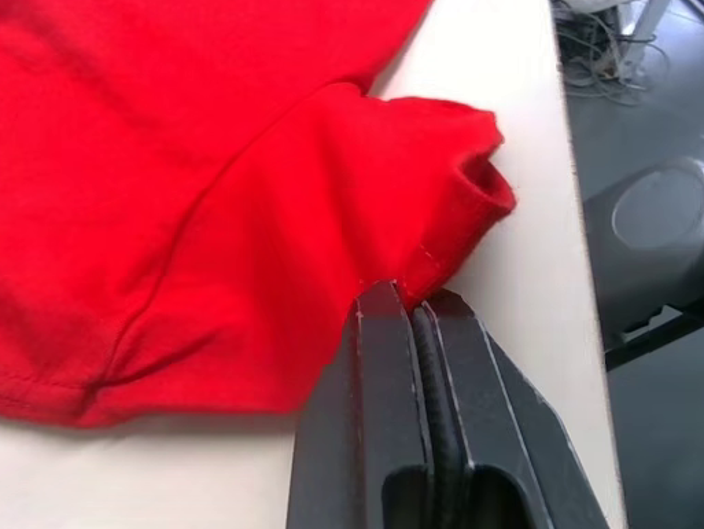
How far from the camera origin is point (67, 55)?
182 mm

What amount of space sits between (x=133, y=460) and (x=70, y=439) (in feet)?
0.05

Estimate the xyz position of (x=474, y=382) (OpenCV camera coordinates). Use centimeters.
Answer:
(1.5, 1.4, 6.6)

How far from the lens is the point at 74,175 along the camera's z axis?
6.20 inches

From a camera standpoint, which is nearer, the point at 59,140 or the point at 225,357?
the point at 225,357

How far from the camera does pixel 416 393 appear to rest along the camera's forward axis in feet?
0.21

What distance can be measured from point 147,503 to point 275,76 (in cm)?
13.3

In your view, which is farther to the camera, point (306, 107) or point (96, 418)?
point (306, 107)

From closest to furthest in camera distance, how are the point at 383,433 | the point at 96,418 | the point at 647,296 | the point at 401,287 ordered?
the point at 383,433 < the point at 401,287 < the point at 96,418 < the point at 647,296

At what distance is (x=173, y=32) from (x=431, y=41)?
9.8 centimetres

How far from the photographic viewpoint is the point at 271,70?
18.2 centimetres

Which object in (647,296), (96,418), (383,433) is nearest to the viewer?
(383,433)

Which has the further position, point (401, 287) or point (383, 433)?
point (401, 287)

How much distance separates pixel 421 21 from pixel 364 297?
0.17 m

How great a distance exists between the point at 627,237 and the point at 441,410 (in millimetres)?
317

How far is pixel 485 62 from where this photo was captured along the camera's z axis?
8.38 inches

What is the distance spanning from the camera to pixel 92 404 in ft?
0.39

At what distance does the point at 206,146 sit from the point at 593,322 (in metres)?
0.12

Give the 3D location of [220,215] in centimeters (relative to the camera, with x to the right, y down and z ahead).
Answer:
(-3.6, -1.3, 14.5)

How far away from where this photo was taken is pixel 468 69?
20.9cm

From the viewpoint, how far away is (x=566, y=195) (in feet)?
0.58

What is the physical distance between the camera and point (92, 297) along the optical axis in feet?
0.43

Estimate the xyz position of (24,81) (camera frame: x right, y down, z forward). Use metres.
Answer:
(-0.110, -0.061, 0.177)
